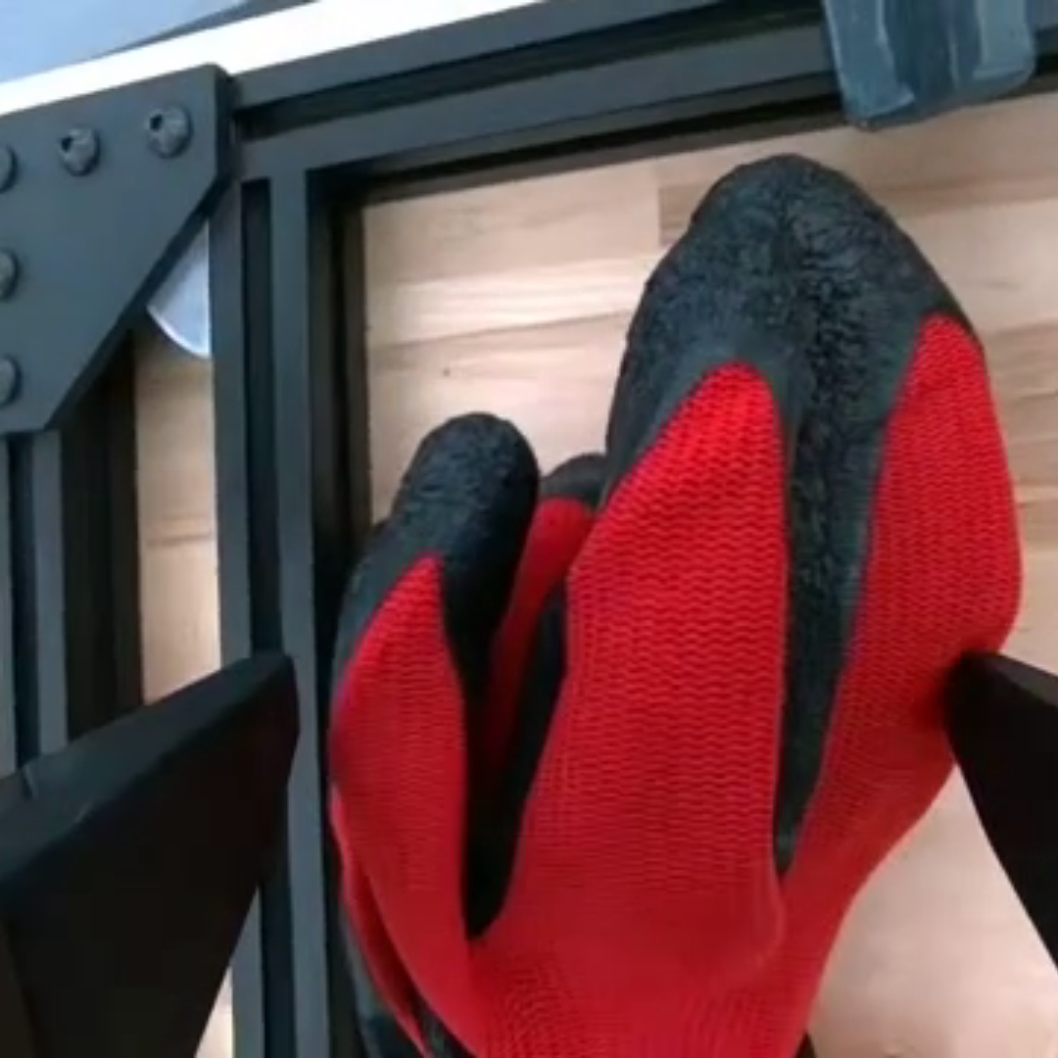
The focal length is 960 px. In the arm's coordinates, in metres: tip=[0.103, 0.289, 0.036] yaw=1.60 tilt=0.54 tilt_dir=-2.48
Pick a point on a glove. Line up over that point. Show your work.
Glove: pixel (639, 747)
Spot straight below the gripper: (633, 703)
Gap right in the picture ≈ 0.006 m
Gap up in the picture ≈ -0.002 m
Picture right, in the arm's axes = (cos(yaw), sin(yaw)) = (cos(1.60), sin(1.60)) = (-0.029, 1.000)
Picture up, in the arm's axes = (-sin(yaw), cos(yaw)) = (-1.000, -0.029)
Move = gap right × picture right + gap up × picture up = 0.006 × (-0.029, 1.000) + (-0.002) × (-1.000, -0.029) = (0.002, 0.006) m
Goal = tip + move = (0.103, 0.289) + (0.002, 0.006) = (0.105, 0.295) m
Distance to move = √(0.002² + 0.006²) = 0.006 m
Lined up already (within 0.02 m)? 0.006 < 0.02, so yes
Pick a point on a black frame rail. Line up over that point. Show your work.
Black frame rail: pixel (553, 86)
Spot straight below the gripper: (633, 703)
Gap right in the picture ≈ -0.019 m
Gap up in the picture ≈ 0.093 m
Picture right, in the arm's axes = (cos(yaw), sin(yaw)) = (cos(1.60), sin(1.60)) = (-0.029, 1.000)
Picture up, in the arm's axes = (-sin(yaw), cos(yaw)) = (-1.000, -0.029)
Move = gap right × picture right + gap up × picture up = -0.019 × (-0.029, 1.000) + 0.093 × (-1.000, -0.029) = (-0.092, -0.022) m
Goal = tip + move = (0.103, 0.289) + (-0.092, -0.022) = (0.011, 0.267) m
Distance to move = √((-0.092)² + (-0.022)²) = 0.095 m
Lined up already (within 0.02 m)? 0.095 ≥ 0.02, so no
